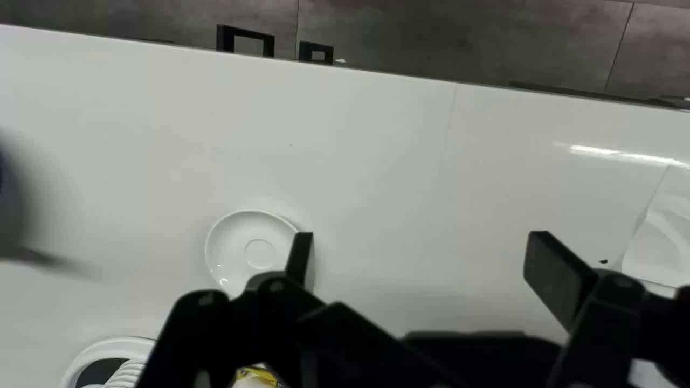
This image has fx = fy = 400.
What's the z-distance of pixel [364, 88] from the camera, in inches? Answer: 15.0
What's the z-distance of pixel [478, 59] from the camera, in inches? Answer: 47.1
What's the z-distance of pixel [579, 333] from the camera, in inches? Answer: 3.4
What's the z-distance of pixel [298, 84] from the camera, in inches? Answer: 15.3
